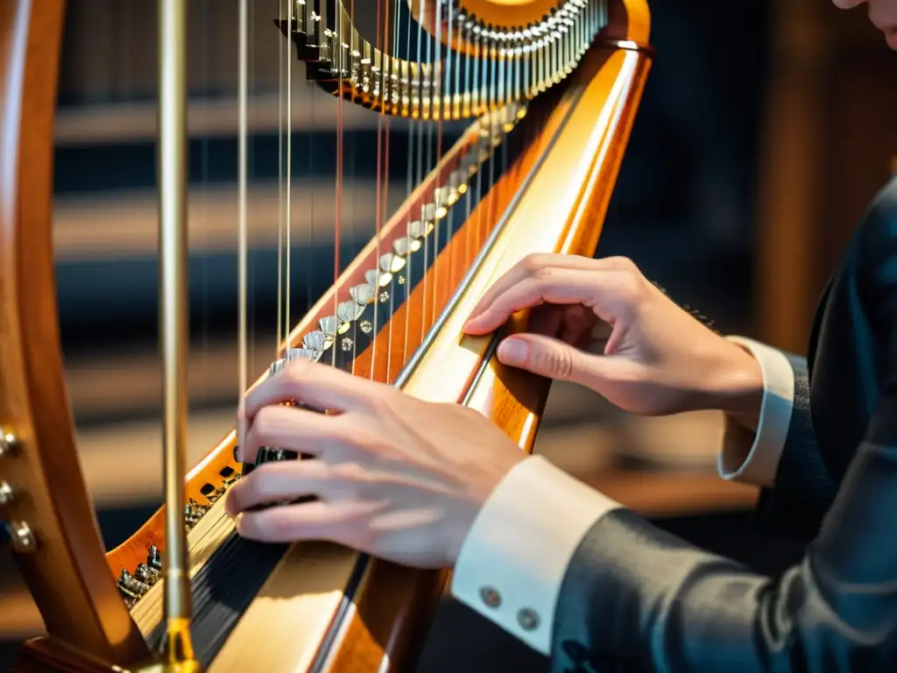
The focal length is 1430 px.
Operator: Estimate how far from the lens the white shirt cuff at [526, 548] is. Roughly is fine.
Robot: about 727 mm
